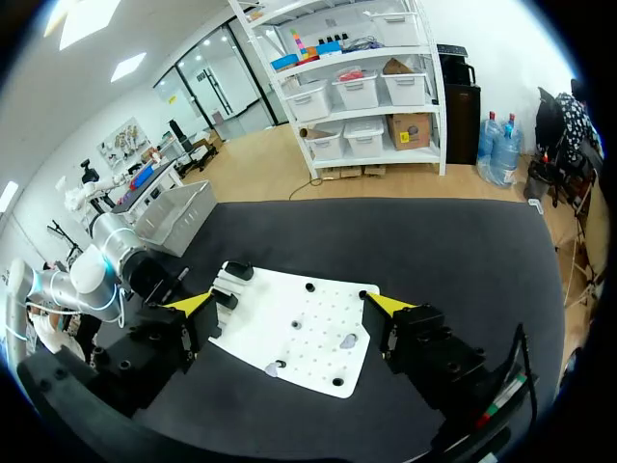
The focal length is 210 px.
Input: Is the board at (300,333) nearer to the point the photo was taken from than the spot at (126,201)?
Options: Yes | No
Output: Yes
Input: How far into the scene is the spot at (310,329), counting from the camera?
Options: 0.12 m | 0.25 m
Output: 0.25 m
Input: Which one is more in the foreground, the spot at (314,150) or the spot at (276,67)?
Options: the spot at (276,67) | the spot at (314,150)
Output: the spot at (276,67)
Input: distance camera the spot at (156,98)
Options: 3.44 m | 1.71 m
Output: 3.44 m
